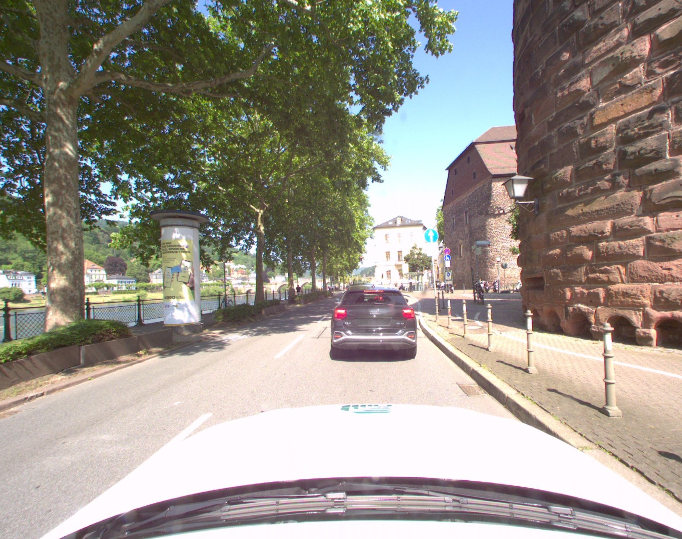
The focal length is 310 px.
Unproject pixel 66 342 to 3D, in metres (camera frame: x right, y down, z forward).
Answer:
(-5.32, 1.42, 6.47)

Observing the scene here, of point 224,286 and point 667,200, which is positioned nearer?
point 667,200

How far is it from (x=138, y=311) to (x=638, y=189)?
55.9ft

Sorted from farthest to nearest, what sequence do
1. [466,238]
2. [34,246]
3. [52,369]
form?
[466,238]
[34,246]
[52,369]

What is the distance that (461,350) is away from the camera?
6092mm

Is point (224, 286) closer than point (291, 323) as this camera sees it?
No

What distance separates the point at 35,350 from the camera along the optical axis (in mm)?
5960

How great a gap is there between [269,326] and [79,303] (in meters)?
6.29

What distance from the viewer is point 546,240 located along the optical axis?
7113mm

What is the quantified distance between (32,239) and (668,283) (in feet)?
64.0

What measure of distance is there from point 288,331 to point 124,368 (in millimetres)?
4691

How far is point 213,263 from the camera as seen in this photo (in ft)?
78.0

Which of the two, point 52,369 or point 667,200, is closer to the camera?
point 667,200

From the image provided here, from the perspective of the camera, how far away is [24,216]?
12.2 metres

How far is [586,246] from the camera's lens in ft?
19.9

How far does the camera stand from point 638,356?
456 centimetres

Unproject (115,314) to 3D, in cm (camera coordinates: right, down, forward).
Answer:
(-894, 181, 1318)

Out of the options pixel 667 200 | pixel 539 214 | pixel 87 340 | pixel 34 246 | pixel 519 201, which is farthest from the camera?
pixel 34 246

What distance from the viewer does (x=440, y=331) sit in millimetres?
8378

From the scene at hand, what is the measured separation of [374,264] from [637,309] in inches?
2536

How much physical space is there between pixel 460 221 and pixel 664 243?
1812 inches

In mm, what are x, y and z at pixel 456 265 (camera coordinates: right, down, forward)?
(18927, -538, 50285)

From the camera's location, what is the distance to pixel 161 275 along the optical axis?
1154cm
